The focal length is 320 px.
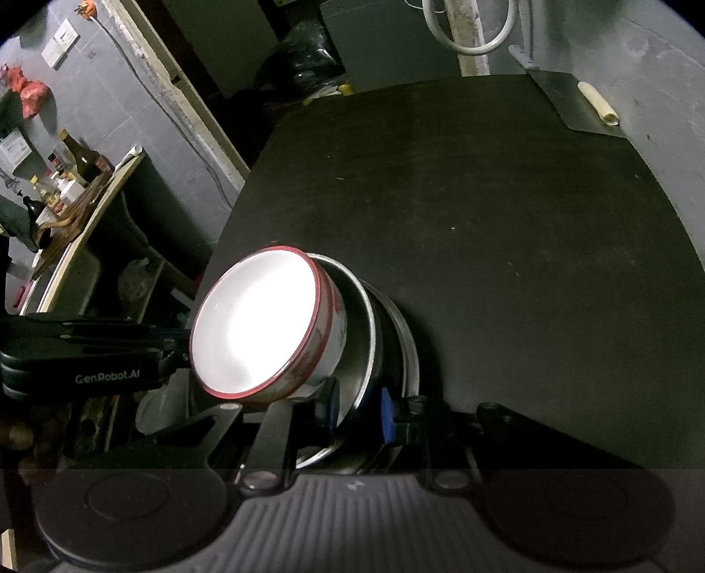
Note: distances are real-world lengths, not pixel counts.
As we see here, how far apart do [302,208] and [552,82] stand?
39.6 cm

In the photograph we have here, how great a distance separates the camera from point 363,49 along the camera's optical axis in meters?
0.84

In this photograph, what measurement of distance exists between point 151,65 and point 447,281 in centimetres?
90.9

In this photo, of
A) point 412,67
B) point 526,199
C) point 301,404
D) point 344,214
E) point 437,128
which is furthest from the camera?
point 412,67

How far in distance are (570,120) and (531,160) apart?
106mm

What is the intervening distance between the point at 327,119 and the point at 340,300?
0.39 m

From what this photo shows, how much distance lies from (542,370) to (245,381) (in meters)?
0.17

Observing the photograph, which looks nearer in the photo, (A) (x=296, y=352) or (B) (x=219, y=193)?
(A) (x=296, y=352)

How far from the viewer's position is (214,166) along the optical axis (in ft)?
2.83

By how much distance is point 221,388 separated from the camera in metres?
0.13

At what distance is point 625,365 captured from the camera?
158 millimetres

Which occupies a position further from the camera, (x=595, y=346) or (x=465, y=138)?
(x=465, y=138)

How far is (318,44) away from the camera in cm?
127.1

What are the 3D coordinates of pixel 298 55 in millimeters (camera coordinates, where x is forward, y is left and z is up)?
(1297, 310, 1276)

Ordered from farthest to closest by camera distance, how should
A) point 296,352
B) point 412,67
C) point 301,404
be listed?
point 412,67 > point 296,352 > point 301,404

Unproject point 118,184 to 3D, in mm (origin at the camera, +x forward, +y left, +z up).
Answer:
(716, 705, 353)

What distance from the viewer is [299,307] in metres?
0.14

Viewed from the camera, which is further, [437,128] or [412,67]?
[412,67]

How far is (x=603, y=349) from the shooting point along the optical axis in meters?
0.17

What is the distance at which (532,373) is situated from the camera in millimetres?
180

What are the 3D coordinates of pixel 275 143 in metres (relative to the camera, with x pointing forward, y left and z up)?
(0.435, 0.125, 0.240)

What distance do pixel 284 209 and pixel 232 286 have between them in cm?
19.8

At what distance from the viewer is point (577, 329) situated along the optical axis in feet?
0.60
